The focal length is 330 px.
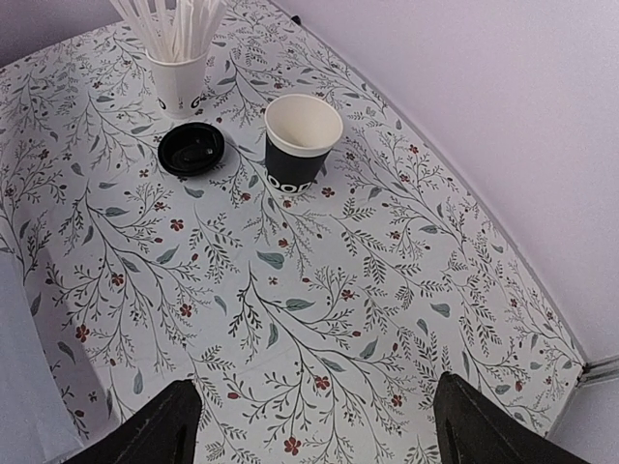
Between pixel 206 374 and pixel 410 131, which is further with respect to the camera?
pixel 410 131

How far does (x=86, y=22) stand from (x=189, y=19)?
51.2cm

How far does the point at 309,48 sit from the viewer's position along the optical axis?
0.612 metres

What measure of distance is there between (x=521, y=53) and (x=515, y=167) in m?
0.181

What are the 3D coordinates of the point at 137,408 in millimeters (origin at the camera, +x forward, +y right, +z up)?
(265, -173, -179)

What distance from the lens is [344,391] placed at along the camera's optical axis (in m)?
0.324

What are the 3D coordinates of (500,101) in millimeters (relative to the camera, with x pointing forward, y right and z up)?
(423, 291, 198)

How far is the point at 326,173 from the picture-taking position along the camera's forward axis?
45.7 cm

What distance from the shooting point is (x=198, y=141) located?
42.8cm

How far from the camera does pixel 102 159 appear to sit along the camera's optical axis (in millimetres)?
385

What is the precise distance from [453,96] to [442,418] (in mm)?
528

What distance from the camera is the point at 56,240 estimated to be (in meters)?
0.319

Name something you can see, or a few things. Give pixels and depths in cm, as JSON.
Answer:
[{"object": "table", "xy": [313, 435], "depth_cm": 29.3}, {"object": "flat black lid", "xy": [191, 148], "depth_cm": 42.4}]

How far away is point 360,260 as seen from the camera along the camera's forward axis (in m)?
0.404

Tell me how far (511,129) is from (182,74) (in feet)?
1.576

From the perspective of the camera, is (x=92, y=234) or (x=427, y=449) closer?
(x=427, y=449)

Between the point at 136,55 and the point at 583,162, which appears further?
the point at 136,55

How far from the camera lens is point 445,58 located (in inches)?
18.24
